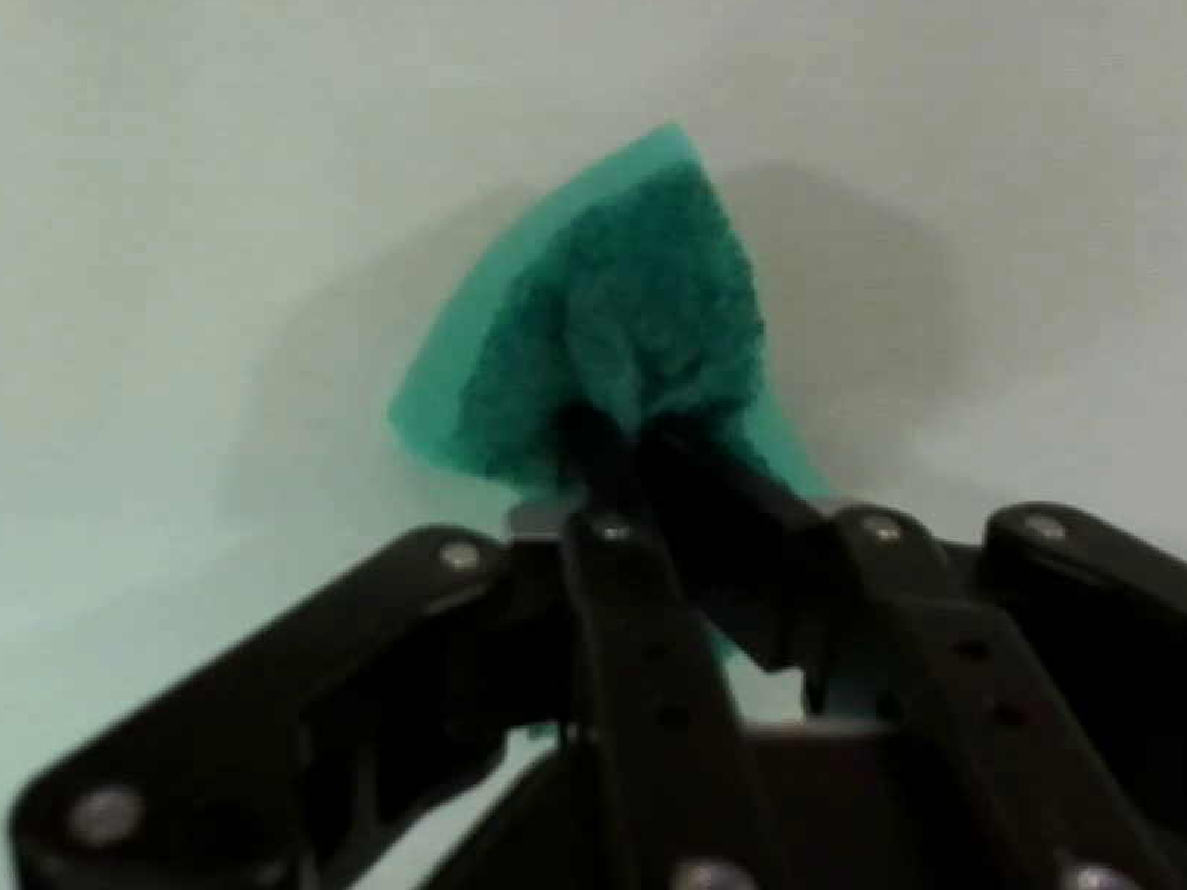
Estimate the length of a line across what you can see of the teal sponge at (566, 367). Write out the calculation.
Real size ≈ 6.1 cm
Edges: (393, 425), (761, 304)
Size in the image = √((761 − 393)² + (425 − 304)²) = 387 px
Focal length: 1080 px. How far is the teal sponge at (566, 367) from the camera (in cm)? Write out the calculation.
Depth = focal length × real size ÷ size in the image = 1080 × 6.1 ÷ 387 = 17.0 cm
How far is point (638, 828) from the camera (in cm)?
7.4
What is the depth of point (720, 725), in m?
0.088
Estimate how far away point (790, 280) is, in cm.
18.0
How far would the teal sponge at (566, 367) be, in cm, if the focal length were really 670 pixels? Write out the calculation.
Depth = focal length × real size ÷ size in the image = 670 × 6.1 ÷ 387 = 10.6 cm
